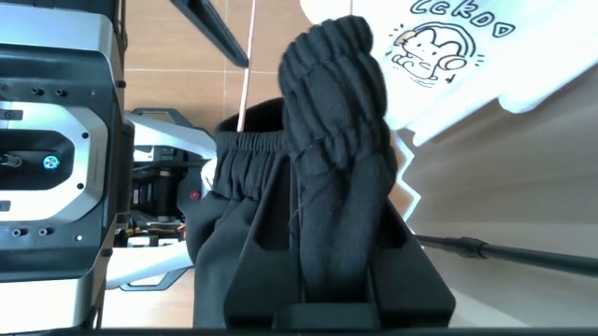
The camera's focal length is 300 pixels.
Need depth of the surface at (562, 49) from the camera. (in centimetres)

Around 55.4 cm

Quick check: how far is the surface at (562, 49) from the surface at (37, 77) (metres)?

Around 0.842 m

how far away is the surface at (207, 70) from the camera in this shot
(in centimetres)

Around 123.3 cm

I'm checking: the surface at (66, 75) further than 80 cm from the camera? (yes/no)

No

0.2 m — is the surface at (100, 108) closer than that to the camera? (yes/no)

No

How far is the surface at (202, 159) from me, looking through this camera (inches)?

Around 38.8 in

